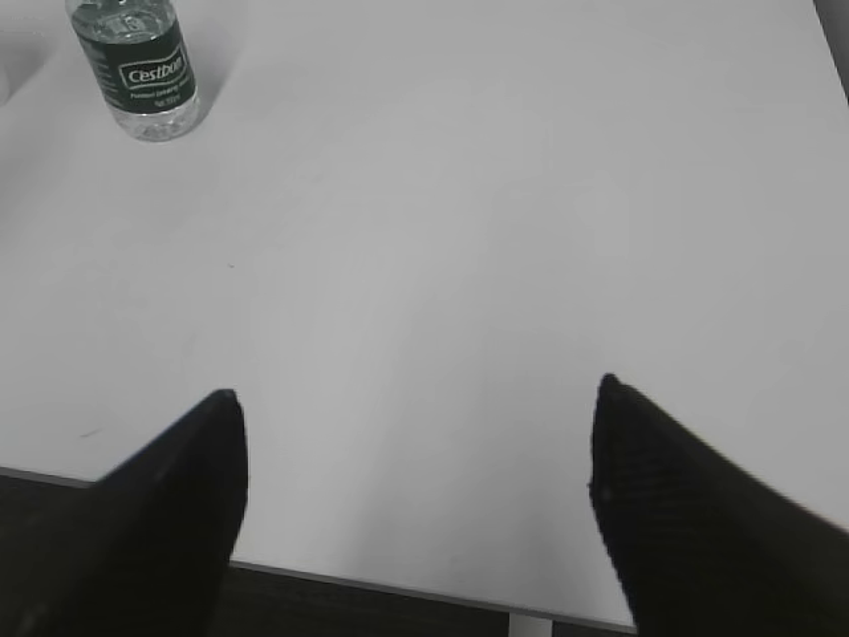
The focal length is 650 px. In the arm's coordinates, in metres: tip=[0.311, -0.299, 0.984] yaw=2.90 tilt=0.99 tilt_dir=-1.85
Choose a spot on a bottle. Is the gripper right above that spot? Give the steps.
Bottle: at (135, 64)
Spot straight below the gripper: (383, 600)
Error right in the image ≈ -0.161 m
Error up in the image ≈ 0.297 m
Image right, in the arm's axes = (cos(yaw), sin(yaw)) = (cos(2.90), sin(2.90)) = (-0.971, 0.239)
Image up, in the arm's axes = (-sin(yaw), cos(yaw)) = (-0.239, -0.971)
Move = error right × image right + error up × image up = -0.161 × (-0.971, 0.239) + 0.297 × (-0.239, -0.971) = (0.085, -0.327) m
Target = tip + move = (0.311, -0.299) + (0.085, -0.327) = (0.396, -0.626) m
Distance to move = √(0.085² + (-0.327)²) = 0.338 m
Lined up (within 0.02 m)? 0.338 ≥ 0.02, so no
